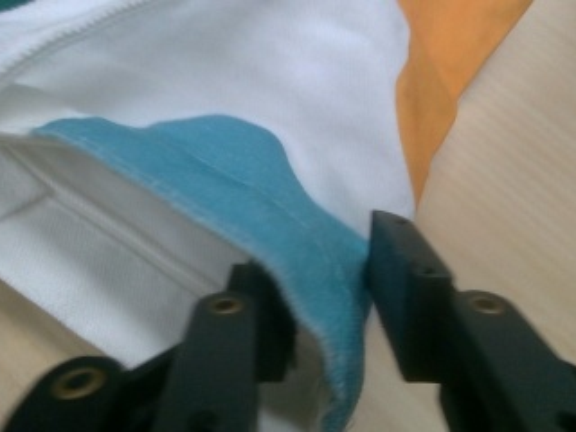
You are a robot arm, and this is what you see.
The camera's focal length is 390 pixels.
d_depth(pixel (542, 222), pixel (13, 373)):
7.6 cm
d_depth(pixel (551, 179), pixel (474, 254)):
3.4 cm
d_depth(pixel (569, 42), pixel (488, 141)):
6.8 cm
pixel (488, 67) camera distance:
22.9 cm
